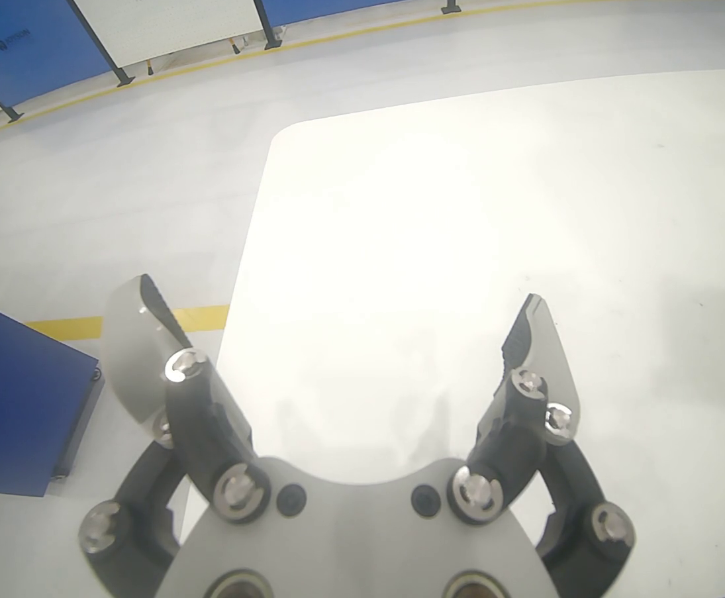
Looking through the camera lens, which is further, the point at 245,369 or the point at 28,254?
the point at 28,254

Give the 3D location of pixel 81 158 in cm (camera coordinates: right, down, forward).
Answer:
(-197.2, -97.4, 205.8)

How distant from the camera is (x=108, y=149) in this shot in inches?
80.78

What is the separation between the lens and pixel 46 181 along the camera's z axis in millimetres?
1982

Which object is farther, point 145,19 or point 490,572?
point 145,19

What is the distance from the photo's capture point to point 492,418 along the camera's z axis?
0.276ft

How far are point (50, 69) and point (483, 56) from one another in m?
3.760

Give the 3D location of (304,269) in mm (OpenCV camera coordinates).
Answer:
(-64, -32, 347)

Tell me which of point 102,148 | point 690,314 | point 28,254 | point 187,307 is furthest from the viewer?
point 102,148

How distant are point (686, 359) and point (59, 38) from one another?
4198 millimetres

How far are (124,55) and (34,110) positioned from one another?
1.318 meters

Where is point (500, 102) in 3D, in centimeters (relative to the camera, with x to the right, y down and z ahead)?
(21.0, -29.6, 45.4)

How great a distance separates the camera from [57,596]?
32.46 inches

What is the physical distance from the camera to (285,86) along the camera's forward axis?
2091 millimetres

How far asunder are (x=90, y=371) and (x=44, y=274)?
813 millimetres

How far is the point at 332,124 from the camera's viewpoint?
1.618 feet

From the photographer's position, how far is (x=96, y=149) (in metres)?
2.091

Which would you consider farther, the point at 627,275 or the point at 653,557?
the point at 627,275

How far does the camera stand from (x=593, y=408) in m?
0.232

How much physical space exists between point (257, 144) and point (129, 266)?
3.089 ft

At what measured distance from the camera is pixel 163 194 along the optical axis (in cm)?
166.3

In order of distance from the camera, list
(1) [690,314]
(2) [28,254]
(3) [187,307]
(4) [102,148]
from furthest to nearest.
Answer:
(4) [102,148]
(2) [28,254]
(3) [187,307]
(1) [690,314]

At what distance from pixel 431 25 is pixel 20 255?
311.0cm
